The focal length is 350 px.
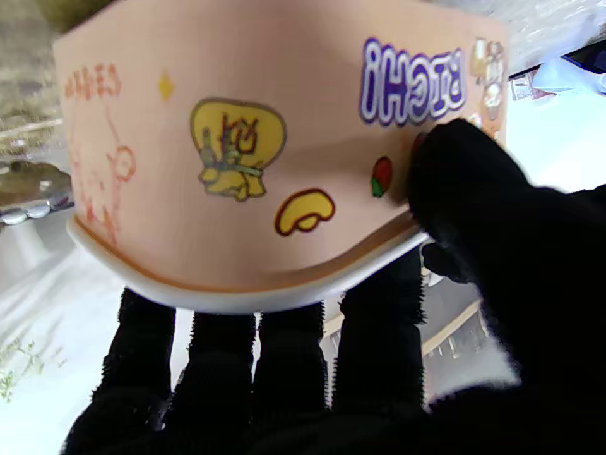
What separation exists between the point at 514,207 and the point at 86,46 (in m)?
0.102

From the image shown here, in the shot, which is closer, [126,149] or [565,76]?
[126,149]

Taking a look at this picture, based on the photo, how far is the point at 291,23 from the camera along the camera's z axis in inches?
2.48

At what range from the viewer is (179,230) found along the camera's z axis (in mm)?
77

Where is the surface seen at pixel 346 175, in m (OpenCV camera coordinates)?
(0.010, -0.012, 0.077)

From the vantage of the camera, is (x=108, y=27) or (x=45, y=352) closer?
(x=108, y=27)

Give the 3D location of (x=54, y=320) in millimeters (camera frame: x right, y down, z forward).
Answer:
(-433, 161, 580)

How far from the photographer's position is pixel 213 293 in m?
0.080

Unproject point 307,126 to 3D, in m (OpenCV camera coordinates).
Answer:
(0.001, -0.021, 0.070)

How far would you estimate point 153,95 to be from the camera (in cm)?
7.0

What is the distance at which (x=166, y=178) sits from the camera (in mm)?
74

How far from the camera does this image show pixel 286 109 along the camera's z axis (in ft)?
0.222

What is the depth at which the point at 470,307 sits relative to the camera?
3.455ft

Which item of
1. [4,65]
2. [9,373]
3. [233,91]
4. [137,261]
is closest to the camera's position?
[233,91]

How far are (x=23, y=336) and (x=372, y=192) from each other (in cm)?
70.5

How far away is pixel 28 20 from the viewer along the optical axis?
0.089 meters

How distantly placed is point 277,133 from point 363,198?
26 mm

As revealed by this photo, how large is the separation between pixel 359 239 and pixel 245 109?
0.130ft

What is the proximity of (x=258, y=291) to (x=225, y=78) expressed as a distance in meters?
0.045

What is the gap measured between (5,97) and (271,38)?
0.127m

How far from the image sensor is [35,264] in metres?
0.569

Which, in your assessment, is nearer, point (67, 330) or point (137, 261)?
point (137, 261)

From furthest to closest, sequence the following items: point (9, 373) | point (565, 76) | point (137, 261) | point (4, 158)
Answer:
point (565, 76)
point (9, 373)
point (4, 158)
point (137, 261)
